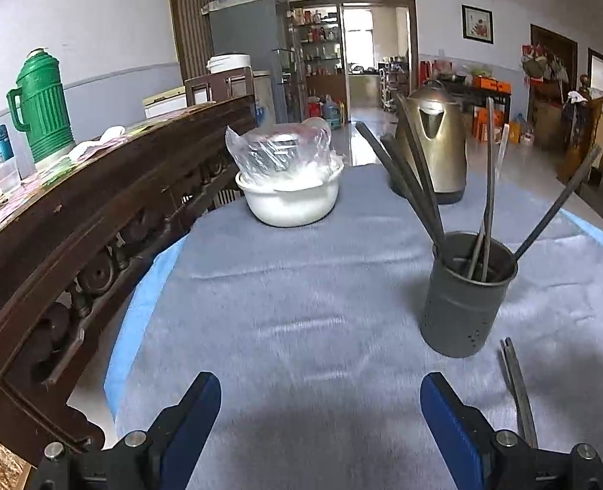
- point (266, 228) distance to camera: 20 inches
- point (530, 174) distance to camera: 94 inches
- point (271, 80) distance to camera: 96 inches
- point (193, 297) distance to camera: 15 inches
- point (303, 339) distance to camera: 12 inches
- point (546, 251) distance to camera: 15 inches
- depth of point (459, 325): 9 inches
